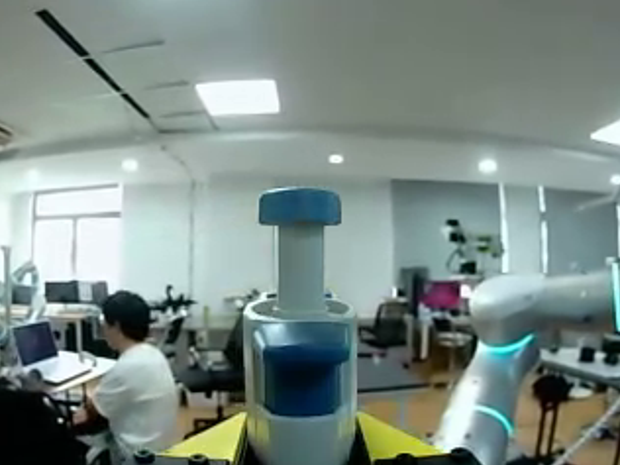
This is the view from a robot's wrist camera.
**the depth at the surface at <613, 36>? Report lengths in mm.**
1847 mm

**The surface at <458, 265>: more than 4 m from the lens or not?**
No

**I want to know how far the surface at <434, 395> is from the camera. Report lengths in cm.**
394.1 cm

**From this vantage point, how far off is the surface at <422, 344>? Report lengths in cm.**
484.7 cm

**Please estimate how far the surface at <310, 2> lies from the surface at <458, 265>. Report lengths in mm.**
1696 mm

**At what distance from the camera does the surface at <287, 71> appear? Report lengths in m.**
2.790 m

